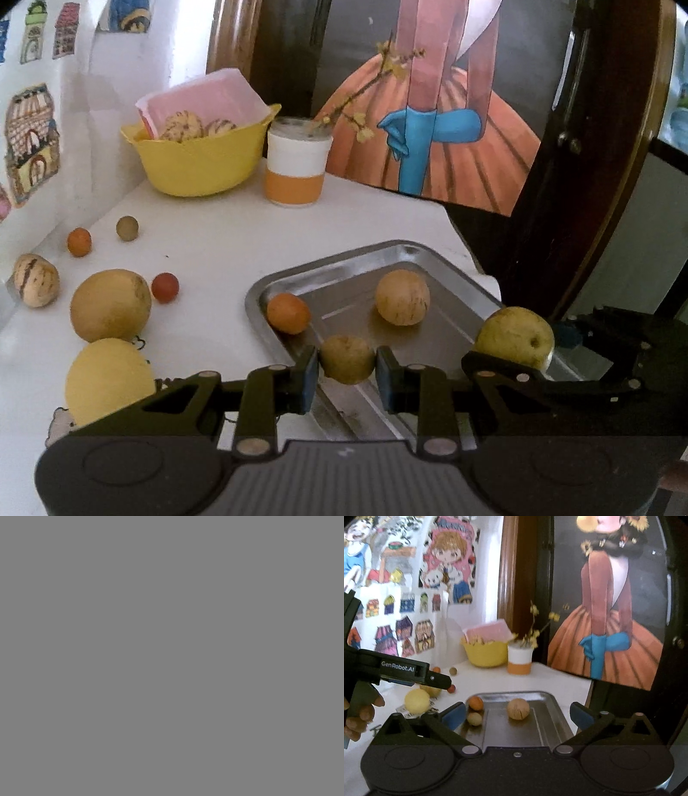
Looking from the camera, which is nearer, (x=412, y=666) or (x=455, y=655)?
(x=412, y=666)

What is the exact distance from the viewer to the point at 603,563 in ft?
1.85

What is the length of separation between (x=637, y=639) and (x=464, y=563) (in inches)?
32.20

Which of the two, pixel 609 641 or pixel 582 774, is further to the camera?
pixel 609 641

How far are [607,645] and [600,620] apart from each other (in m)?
0.12

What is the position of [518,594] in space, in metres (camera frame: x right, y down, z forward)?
(0.002, -0.303, 0.646)

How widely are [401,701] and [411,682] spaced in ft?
0.93

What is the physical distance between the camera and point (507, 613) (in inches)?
25.35

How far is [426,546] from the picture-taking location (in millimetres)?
349

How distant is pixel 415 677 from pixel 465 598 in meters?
0.53

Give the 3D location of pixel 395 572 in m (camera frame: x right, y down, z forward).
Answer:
(-0.347, -0.260, 0.297)

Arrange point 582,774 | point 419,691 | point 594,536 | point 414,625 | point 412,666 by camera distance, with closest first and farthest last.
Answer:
point 582,774 < point 412,666 < point 419,691 < point 414,625 < point 594,536

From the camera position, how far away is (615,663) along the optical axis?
676 mm

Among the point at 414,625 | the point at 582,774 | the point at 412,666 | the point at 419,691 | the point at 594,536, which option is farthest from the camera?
the point at 594,536

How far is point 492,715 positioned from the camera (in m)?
0.33

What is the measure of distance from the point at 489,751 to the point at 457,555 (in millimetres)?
642

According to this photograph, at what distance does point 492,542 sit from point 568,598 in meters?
0.46

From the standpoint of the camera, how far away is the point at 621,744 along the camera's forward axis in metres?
0.05

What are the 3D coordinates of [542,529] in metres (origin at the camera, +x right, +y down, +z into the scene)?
(0.132, -0.738, 0.643)

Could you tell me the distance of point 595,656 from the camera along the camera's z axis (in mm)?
723

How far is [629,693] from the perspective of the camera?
673mm

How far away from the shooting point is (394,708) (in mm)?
294

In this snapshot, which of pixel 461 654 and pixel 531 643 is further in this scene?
pixel 461 654
